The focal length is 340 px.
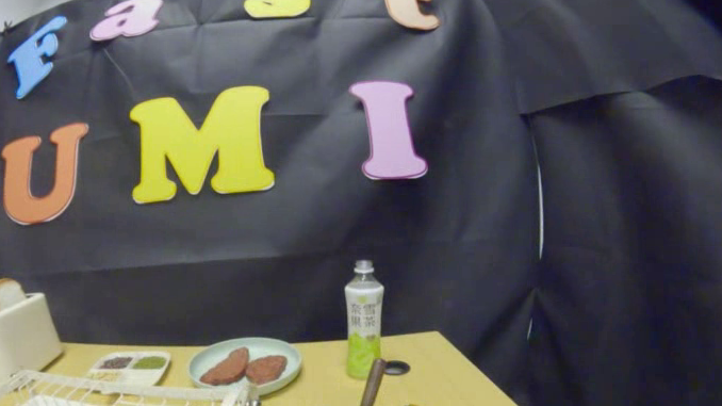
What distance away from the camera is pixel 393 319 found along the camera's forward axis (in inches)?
32.61

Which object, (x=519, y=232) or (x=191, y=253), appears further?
(x=519, y=232)

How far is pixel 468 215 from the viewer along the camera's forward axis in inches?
35.21

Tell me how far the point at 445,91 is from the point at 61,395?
3.907 feet

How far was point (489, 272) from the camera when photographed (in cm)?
89.2

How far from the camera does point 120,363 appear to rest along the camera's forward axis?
18.58 inches

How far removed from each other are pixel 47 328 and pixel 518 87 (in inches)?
55.89

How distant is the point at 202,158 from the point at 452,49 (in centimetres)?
79.7

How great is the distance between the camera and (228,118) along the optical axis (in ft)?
2.542

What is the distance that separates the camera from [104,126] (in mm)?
685

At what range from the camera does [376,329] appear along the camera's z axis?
51.5cm

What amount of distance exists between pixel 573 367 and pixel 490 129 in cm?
77.3

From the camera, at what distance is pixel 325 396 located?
434 mm

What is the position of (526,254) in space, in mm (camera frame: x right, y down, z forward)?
(489, 143, 916)

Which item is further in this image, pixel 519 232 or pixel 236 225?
pixel 519 232

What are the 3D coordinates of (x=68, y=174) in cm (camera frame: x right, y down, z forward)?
(-73.3, -14.6, 64.9)

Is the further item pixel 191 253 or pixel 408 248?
pixel 408 248

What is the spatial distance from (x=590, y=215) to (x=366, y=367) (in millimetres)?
673

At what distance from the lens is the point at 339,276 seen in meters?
0.807

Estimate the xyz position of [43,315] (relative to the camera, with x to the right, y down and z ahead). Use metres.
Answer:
(-0.631, 0.210, 0.423)

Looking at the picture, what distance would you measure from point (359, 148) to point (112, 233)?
654 millimetres
